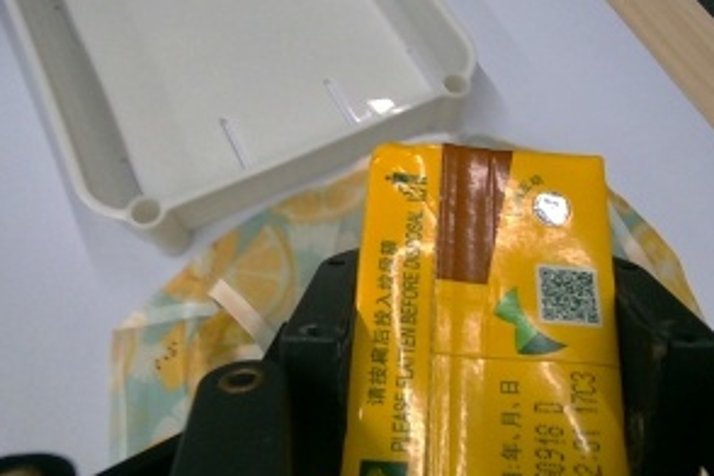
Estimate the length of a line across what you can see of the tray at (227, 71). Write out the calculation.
Actual size ~ 20.3 cm
Edge pixels: (40, 105), (457, 105)
Size in the image = 457 - 40 = 417 px
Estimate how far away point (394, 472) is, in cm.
7.2
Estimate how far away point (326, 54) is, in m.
0.316
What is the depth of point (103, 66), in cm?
30.1
